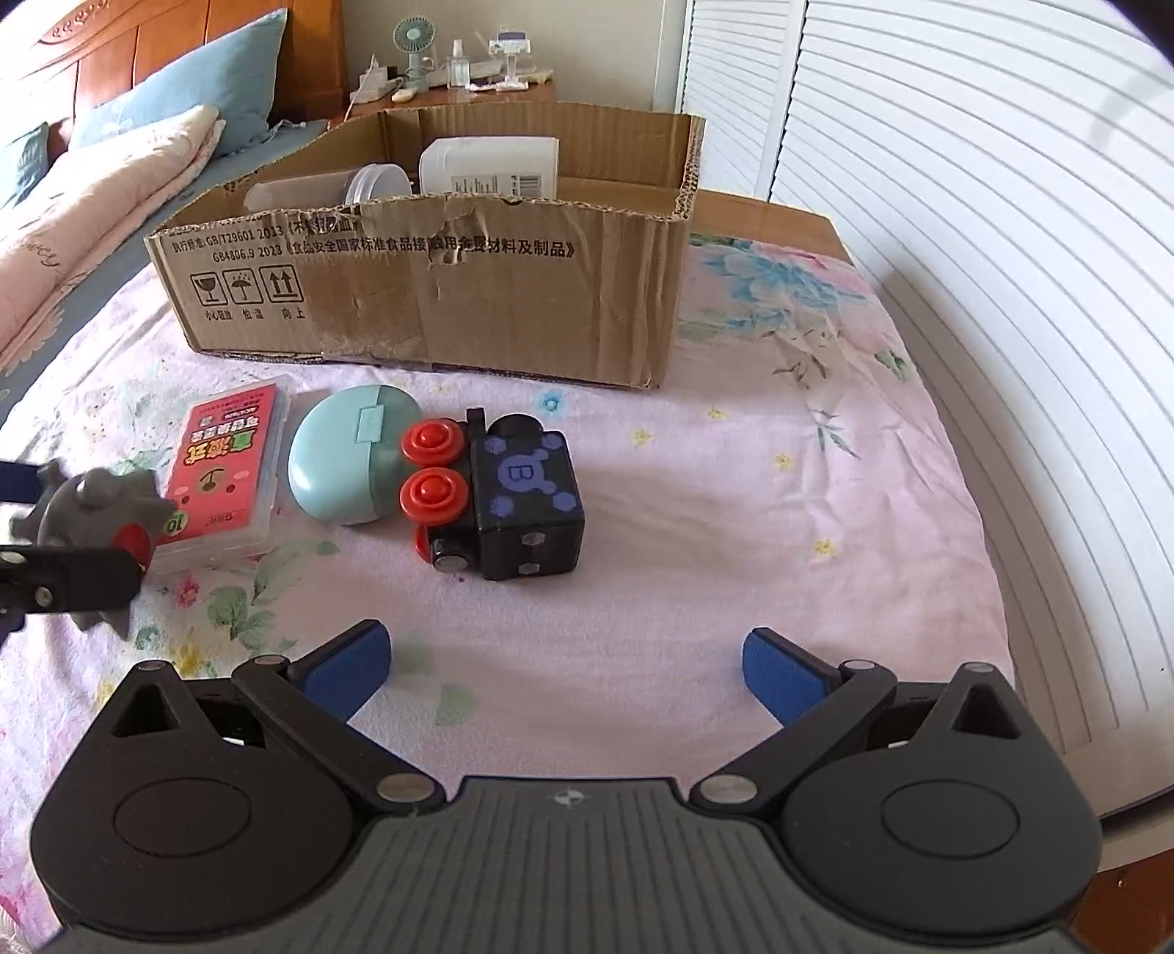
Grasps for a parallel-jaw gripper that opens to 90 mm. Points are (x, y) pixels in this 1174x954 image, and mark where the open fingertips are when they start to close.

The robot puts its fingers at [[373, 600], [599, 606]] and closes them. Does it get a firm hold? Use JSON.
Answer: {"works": false, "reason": "slips"}

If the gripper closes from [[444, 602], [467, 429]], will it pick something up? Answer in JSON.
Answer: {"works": true}

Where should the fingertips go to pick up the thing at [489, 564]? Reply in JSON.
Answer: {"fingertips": [[381, 519], [603, 488]]}

